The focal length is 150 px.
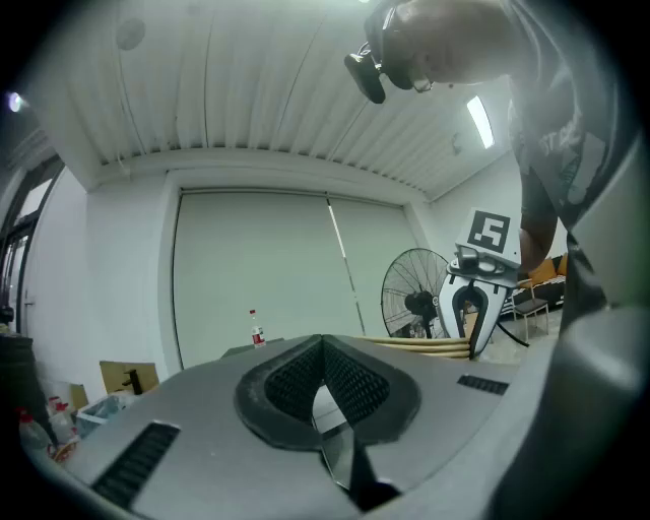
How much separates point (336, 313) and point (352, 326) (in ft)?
0.76

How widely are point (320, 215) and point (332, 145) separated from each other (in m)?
0.89

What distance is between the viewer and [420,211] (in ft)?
8.99

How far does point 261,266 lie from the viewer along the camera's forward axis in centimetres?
130.5

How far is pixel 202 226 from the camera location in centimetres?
119.1

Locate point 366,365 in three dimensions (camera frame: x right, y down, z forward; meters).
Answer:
(0.021, 0.055, 0.068)

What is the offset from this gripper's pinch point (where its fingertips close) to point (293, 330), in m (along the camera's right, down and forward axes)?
(-0.273, 0.559, 1.107)

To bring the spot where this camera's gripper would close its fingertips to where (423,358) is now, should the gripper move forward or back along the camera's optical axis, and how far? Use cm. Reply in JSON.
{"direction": "back", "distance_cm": 4.5}

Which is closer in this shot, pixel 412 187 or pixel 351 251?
pixel 351 251

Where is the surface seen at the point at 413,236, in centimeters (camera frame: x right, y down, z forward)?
(168.8, -42.7, 262.7)

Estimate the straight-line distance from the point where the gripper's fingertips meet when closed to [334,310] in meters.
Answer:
1.41

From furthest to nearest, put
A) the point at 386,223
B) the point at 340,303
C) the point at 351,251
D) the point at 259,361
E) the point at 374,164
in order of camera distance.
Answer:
the point at 386,223, the point at 374,164, the point at 351,251, the point at 340,303, the point at 259,361

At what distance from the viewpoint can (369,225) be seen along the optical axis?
212.7 cm

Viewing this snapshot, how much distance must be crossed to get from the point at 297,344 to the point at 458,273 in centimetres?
23.3

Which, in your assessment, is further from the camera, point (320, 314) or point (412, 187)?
point (412, 187)

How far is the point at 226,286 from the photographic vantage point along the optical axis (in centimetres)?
112.5

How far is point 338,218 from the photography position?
6.266 feet

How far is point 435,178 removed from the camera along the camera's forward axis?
2.54 meters

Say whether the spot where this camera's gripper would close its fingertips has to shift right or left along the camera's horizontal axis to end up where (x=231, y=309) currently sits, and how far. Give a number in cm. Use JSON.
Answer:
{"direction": "left", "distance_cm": 75.2}

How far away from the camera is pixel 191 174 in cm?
113.9

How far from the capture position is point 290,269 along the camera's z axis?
1409 millimetres

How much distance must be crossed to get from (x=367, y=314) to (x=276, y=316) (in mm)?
951

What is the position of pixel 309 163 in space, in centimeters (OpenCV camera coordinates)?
(-18.3, -117.8, 169.5)

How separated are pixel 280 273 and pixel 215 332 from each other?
0.73m

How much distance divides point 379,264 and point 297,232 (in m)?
1.12

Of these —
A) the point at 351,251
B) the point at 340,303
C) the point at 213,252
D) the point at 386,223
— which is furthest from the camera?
the point at 386,223

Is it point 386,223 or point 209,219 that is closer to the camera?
point 209,219
